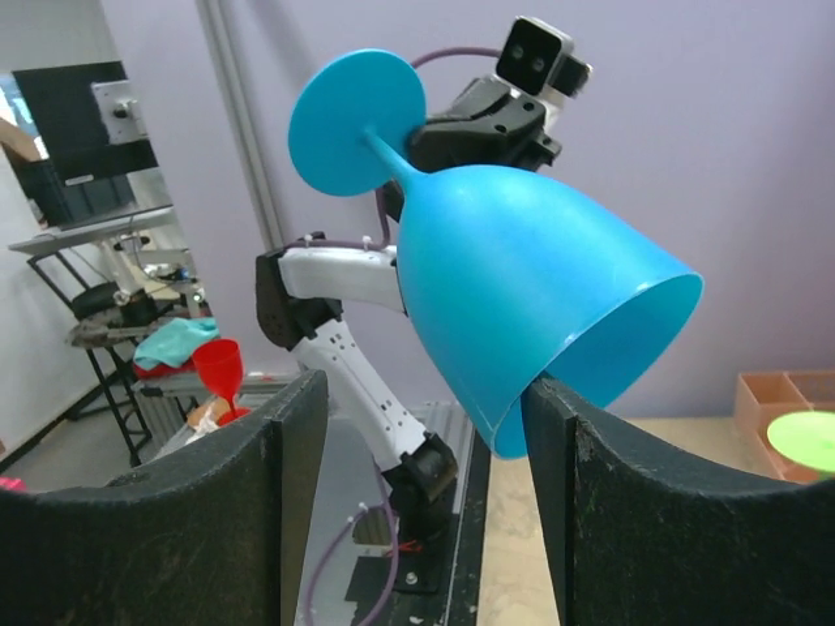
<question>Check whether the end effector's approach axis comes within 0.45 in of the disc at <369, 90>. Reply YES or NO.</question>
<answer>NO</answer>
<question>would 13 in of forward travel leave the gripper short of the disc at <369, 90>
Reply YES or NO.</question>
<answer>NO</answer>
